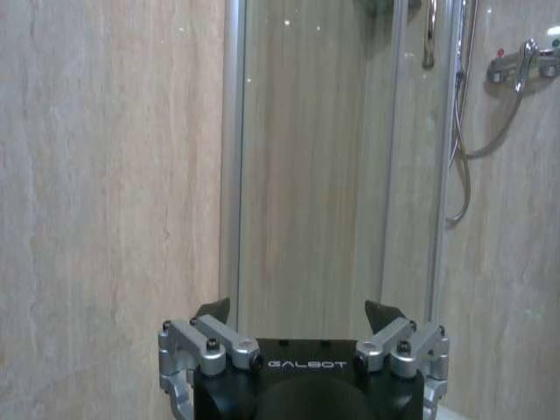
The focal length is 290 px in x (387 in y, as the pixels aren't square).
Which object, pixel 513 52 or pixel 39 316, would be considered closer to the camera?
pixel 39 316

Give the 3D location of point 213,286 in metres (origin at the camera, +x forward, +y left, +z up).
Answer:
(0.646, 0.153, -0.124)

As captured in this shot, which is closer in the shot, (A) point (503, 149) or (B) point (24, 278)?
(B) point (24, 278)

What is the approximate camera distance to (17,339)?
0.400 metres

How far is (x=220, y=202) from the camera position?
0.644 metres

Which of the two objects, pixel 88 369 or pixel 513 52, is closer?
pixel 88 369

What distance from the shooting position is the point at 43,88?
39.5cm

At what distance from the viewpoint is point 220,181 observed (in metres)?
0.640

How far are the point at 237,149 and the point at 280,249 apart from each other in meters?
0.238

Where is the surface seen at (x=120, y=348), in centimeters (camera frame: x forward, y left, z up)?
(50.3, 28.1, -17.8)

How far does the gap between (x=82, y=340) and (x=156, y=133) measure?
28.3cm

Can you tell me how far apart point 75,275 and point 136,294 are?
3.92 inches

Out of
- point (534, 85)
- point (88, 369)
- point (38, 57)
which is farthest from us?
point (534, 85)

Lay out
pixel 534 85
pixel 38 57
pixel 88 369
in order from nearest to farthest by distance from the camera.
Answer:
pixel 38 57 < pixel 88 369 < pixel 534 85

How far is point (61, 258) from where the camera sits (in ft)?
1.405

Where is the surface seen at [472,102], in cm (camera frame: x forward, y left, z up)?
(100.4, -67.6, 29.0)

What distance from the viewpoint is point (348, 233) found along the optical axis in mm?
993

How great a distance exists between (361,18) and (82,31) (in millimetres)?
862

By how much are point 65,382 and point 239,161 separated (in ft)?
1.391

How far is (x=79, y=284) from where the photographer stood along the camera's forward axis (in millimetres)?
447

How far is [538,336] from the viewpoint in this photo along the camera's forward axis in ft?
3.017

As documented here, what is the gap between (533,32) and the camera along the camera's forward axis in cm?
90.6

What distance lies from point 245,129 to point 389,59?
2.249 feet
